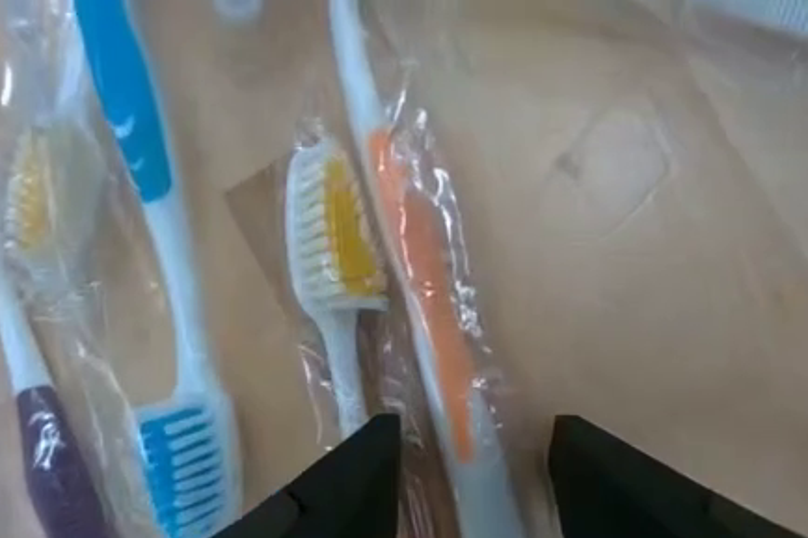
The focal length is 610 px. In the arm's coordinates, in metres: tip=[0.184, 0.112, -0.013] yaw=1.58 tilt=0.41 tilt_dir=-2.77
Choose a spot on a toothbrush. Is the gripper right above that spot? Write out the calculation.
Toothbrush: pixel (187, 425)
Going straight down, the gripper lands at: (479, 439)
Gap right in the image ~ -0.050 m
Gap up in the image ~ 0.002 m
Image right, in the arm's axes = (cos(yaw), sin(yaw)) = (cos(1.58), sin(1.58)) = (-0.009, 1.000)
Image up, in the arm's axes = (-sin(yaw), cos(yaw)) = (-1.000, -0.009)
Move = gap right * image right + gap up * image up = -0.050 * (-0.009, 1.000) + 0.002 * (-1.000, -0.009) = (-0.002, -0.050) m
Target = tip + move = (0.184, 0.112) + (-0.002, -0.050) = (0.182, 0.062) m
Distance to move = sqrt((-0.002)**2 + (-0.050)**2) = 0.050 m
Lined up (within 0.02 m)? 0.050 >= 0.02, so no
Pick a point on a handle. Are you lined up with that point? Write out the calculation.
Handle: pixel (120, 71)
Going straight down, the gripper lands at: (479, 439)
Gap right in the image ~ -0.058 m
Gap up in the image ~ 0.062 m
Image right, in the arm's axes = (cos(yaw), sin(yaw)) = (cos(1.58), sin(1.58)) = (-0.009, 1.000)
Image up, in the arm's axes = (-sin(yaw), cos(yaw)) = (-1.000, -0.009)
Move = gap right * image right + gap up * image up = -0.058 * (-0.009, 1.000) + 0.062 * (-1.000, -0.009) = (-0.061, -0.059) m
Target = tip + move = (0.184, 0.112) + (-0.061, -0.059) = (0.123, 0.053) m
Distance to move = sqrt((-0.061)**2 + (-0.059)**2) = 0.085 m
Lined up (within 0.02 m)? 0.085 >= 0.02, so no
